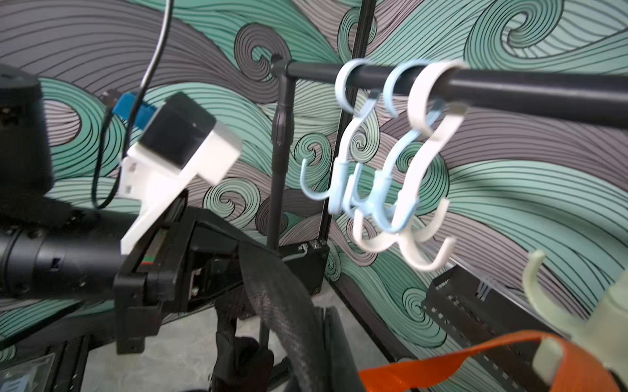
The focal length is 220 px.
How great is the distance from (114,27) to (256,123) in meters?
0.31

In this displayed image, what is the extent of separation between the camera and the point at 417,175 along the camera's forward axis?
0.516 feet

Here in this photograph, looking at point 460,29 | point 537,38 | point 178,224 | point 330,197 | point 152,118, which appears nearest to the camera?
point 152,118

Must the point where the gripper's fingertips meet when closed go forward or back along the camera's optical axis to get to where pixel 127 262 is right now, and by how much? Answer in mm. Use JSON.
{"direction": "forward", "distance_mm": 32}

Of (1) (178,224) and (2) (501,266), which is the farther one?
(2) (501,266)

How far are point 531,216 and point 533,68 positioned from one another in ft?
0.84

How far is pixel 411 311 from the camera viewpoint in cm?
65.5

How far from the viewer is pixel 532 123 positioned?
0.41m

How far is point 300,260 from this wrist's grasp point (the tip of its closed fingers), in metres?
0.65

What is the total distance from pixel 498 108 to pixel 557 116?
2.4 centimetres

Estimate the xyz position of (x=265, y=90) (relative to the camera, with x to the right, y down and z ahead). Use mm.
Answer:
(-147, -261, 597)

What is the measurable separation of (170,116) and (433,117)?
0.542 feet

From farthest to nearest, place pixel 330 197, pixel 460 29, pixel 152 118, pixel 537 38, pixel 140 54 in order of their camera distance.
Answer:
pixel 460 29
pixel 140 54
pixel 537 38
pixel 330 197
pixel 152 118

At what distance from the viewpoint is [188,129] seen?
0.408 feet

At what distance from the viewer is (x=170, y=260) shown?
0.13 m

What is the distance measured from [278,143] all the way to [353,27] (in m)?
0.55

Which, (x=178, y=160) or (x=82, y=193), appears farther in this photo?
(x=82, y=193)

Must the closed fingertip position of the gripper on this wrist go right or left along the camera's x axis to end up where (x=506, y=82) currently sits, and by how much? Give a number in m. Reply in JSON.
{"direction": "right", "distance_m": 0.094}

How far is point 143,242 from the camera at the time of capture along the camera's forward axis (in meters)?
0.14

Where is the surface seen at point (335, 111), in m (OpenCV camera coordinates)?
(0.056, -0.264, 0.761)

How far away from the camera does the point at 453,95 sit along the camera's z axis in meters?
0.13

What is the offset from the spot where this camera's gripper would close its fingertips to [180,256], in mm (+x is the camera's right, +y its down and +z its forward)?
(-86, -14, 39)

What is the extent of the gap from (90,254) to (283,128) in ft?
0.77

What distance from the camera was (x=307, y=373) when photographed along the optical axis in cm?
6.1

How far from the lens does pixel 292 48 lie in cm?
59.1

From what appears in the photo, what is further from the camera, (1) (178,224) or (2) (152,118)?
(1) (178,224)

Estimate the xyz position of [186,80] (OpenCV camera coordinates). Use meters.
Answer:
(-0.298, -0.237, 0.491)
